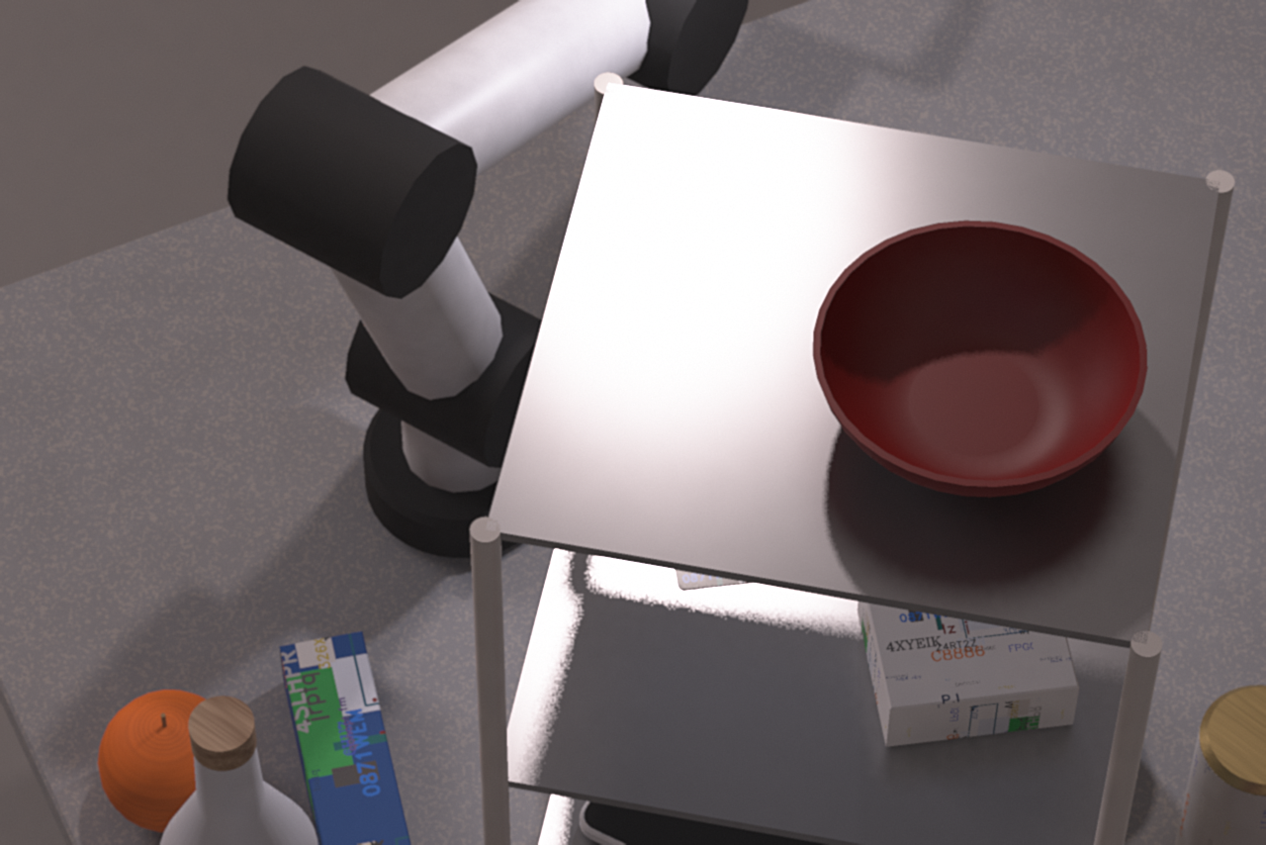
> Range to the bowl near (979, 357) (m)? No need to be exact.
In camera coordinates, the bowl near (979, 357) has a depth of 1.7 meters.
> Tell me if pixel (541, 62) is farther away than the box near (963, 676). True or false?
True.
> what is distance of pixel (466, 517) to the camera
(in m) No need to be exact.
The depth of pixel (466, 517) is 2.3 meters.
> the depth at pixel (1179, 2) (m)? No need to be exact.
From the look of it, pixel (1179, 2) is 2.6 meters from the camera.
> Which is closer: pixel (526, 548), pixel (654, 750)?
Of pixel (654, 750) and pixel (526, 548), the one nearer the lens is pixel (654, 750).
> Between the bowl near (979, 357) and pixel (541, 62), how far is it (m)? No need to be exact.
Taking depth into account, pixel (541, 62) and the bowl near (979, 357) are 0.5 meters apart.
